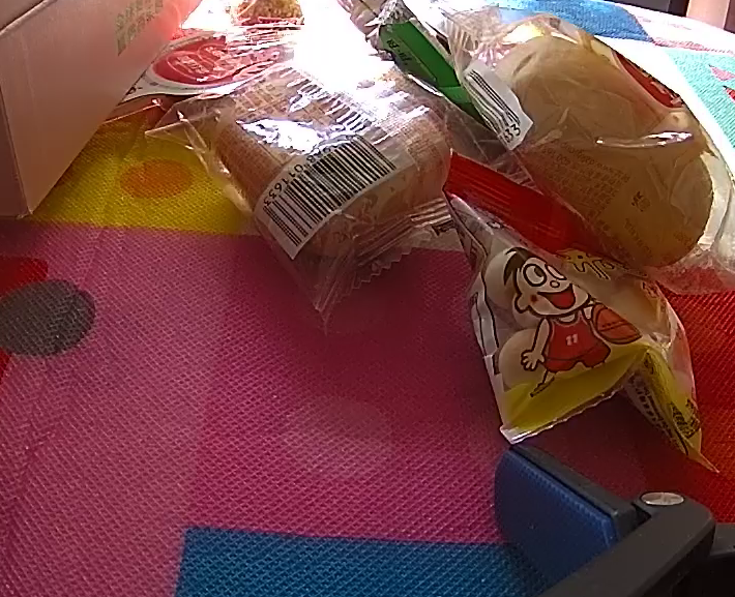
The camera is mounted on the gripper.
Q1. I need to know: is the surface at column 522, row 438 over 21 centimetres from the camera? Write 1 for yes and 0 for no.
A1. 0

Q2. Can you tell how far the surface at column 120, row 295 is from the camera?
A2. 19.5 centimetres or so.

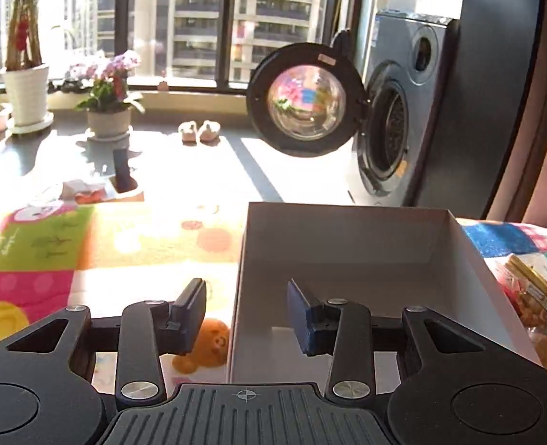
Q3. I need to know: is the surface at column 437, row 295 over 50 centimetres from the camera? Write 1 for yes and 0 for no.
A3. 0

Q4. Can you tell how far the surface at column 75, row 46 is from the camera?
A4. 188.2 centimetres or so.

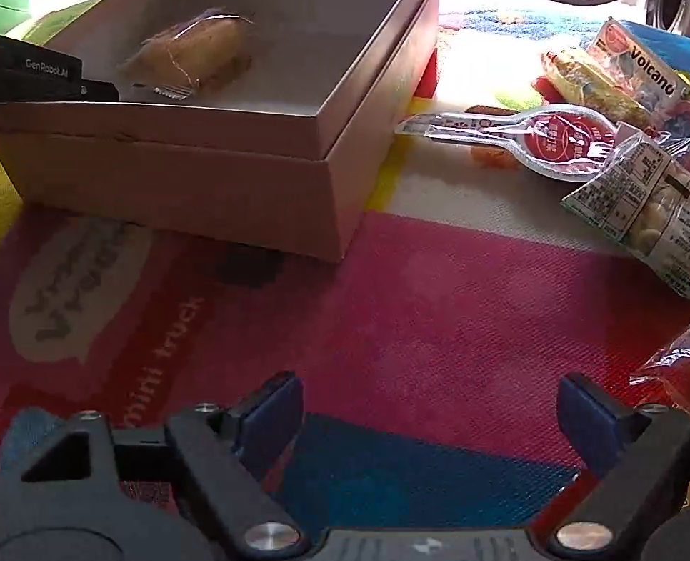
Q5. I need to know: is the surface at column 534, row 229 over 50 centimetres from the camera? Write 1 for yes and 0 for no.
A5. 0

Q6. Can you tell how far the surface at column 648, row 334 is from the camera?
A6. 18.2 centimetres or so.

